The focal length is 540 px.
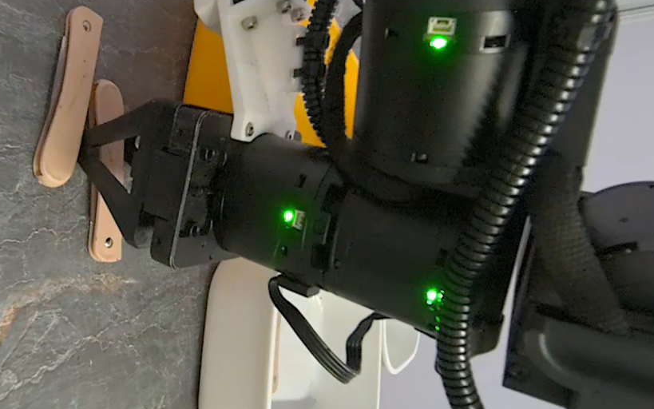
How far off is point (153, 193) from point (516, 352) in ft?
0.440

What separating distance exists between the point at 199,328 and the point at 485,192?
0.275 m

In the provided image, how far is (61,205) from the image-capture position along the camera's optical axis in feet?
0.880

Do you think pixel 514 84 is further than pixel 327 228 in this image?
No

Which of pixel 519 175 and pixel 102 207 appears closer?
pixel 519 175

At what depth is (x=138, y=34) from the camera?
332 millimetres

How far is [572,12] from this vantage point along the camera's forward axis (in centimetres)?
15.3

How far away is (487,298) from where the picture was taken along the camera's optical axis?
0.188m

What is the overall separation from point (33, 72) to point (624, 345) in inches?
10.11

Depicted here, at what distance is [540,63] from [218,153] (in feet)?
0.372

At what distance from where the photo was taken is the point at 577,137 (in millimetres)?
174

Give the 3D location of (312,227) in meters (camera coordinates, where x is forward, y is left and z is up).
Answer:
(0.201, 0.007, -0.007)

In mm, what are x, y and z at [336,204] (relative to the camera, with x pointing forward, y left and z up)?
(202, -1, 0)

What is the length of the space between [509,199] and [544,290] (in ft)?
0.081

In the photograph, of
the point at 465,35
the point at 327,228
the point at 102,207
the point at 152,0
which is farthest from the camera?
the point at 152,0

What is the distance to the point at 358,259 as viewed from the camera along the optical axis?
194 millimetres

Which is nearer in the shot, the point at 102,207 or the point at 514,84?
the point at 514,84

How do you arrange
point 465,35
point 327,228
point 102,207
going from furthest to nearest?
point 102,207 → point 327,228 → point 465,35

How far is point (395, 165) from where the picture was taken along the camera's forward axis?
177 mm

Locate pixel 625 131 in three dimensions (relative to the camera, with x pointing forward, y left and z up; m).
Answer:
(0.824, -0.351, 0.088)

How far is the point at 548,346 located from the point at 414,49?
0.082m

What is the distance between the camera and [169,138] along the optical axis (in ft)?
0.704

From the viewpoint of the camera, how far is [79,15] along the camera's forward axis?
0.275 m
